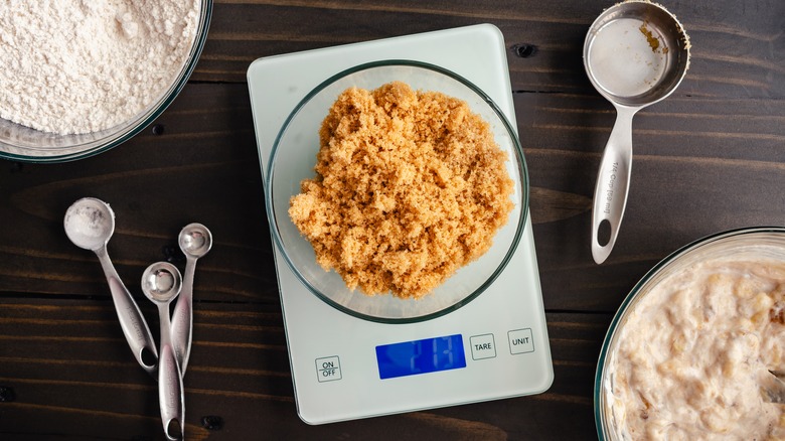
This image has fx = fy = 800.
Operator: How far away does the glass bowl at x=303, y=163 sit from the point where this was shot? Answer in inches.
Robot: Approximately 19.5 inches
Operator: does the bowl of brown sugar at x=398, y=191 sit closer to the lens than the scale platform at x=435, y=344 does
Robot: Yes
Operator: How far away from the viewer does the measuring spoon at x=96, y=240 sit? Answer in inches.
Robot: Approximately 21.1 inches
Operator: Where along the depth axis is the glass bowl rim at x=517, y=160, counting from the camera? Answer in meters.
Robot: Approximately 0.479 meters
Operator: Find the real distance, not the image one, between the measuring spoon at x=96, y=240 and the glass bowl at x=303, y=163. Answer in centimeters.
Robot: Approximately 15.6 centimeters
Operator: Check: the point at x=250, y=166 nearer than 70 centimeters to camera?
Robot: Yes
